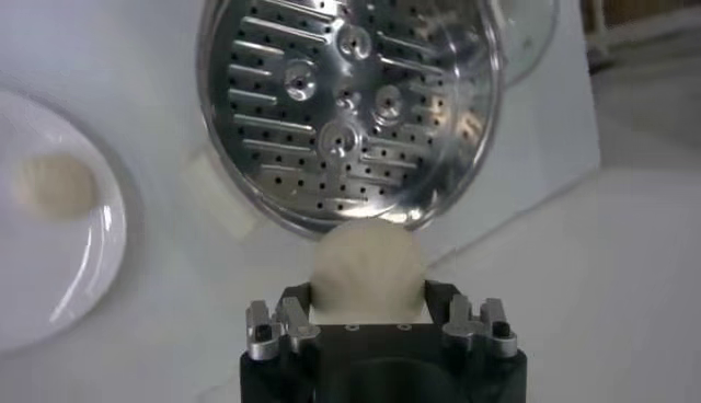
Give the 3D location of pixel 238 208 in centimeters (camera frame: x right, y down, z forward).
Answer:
(-10.5, 0.0, 32.9)

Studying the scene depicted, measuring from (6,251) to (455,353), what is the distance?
545 millimetres

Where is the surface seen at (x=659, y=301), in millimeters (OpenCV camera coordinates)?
(378, 115, 439)

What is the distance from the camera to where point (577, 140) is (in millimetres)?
712

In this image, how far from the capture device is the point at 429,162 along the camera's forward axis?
0.43 m

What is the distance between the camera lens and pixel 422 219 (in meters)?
0.38

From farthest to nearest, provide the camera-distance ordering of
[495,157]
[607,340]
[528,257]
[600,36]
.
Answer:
[600,36] > [495,157] > [528,257] > [607,340]

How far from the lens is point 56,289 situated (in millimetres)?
457

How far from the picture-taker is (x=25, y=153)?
0.42 meters

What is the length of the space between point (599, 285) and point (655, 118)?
2.115 feet

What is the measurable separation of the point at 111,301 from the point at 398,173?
42.3 cm

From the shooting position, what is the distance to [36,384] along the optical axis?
0.48 meters

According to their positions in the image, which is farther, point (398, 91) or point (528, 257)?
point (528, 257)

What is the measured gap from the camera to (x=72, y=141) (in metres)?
0.43

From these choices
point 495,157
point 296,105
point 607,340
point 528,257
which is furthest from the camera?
point 495,157

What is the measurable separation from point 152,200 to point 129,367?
246mm

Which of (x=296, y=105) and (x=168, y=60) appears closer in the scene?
(x=296, y=105)

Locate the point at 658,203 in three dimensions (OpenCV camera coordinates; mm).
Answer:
(516, -9, 602)

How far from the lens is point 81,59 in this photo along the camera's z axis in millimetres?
427

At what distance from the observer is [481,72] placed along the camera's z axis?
1.267 feet

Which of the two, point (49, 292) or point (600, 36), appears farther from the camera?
point (600, 36)

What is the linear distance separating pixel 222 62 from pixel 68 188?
0.891 feet

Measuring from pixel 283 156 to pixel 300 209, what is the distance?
0.205ft
